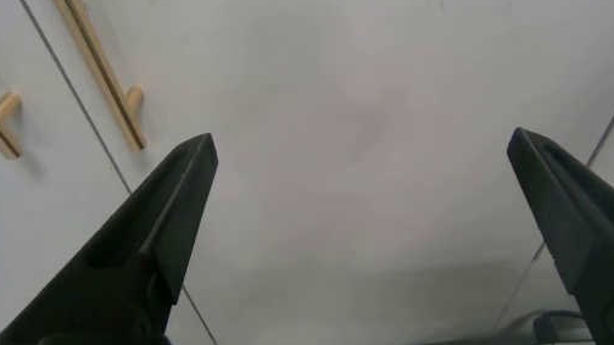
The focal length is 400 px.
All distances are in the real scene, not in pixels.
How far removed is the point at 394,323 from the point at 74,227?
1.378ft

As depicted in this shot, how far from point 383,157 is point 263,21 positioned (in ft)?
0.46

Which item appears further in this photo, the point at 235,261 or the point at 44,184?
the point at 235,261

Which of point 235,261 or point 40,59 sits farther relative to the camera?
point 235,261

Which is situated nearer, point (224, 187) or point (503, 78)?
point (503, 78)

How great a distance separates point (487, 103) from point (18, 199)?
1.173 feet

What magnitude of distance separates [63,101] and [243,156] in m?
0.12

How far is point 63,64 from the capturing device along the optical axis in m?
0.23

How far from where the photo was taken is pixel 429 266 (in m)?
0.44

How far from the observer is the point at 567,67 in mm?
254

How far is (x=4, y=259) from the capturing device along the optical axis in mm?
372

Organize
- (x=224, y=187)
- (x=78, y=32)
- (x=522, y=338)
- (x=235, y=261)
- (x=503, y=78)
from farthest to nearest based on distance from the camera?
1. (x=522, y=338)
2. (x=235, y=261)
3. (x=224, y=187)
4. (x=503, y=78)
5. (x=78, y=32)

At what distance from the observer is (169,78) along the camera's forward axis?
0.804 feet

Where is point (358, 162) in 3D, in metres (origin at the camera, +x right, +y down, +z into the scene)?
(0.041, -0.008, 0.310)

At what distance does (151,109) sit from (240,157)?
70mm

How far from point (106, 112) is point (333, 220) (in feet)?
0.66

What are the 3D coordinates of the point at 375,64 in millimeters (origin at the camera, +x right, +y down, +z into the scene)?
(43, -68, 245)

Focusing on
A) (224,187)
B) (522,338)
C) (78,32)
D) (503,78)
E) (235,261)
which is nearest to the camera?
(78,32)

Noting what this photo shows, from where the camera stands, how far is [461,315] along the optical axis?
1.834ft

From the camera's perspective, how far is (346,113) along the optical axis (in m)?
0.27

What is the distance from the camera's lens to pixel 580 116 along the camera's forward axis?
0.29 metres

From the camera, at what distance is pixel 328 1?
0.701ft

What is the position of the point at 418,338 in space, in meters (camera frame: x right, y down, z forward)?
(0.176, 0.261, 0.618)
